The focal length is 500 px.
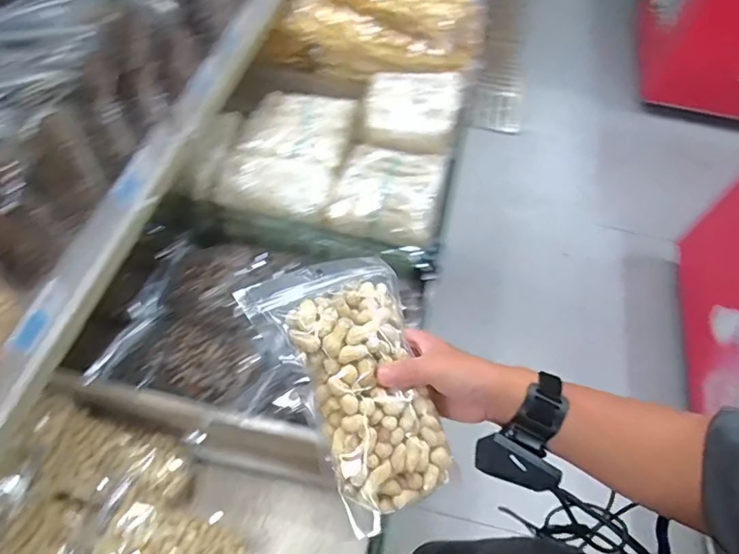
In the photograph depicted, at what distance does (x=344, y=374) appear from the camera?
15.77 inches

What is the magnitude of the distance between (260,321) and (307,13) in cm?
82.6

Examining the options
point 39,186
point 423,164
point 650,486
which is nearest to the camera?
point 650,486

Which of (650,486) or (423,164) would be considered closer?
(650,486)

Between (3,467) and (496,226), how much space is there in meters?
1.56

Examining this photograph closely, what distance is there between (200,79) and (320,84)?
0.41m

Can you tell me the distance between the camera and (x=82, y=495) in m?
0.66

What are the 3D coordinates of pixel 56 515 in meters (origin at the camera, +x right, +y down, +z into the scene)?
(-0.410, 0.312, 0.649)

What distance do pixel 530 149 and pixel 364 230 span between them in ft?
5.08

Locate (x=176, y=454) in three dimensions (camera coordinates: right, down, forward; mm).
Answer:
(-286, 264, 736)

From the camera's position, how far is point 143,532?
63.6 cm

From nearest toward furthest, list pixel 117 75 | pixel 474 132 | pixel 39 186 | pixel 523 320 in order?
pixel 39 186
pixel 117 75
pixel 523 320
pixel 474 132

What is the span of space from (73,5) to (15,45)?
0.353ft

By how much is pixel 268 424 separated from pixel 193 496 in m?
0.17

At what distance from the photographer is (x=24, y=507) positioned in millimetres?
654

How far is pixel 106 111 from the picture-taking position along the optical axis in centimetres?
56.7

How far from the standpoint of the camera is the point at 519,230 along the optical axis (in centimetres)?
179.8

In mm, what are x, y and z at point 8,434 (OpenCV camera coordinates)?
(-465, 202, 638)

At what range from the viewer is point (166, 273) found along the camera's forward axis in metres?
0.80

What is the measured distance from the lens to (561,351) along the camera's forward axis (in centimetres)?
177.1

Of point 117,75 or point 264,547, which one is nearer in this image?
point 117,75

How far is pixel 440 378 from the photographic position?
42.0 centimetres
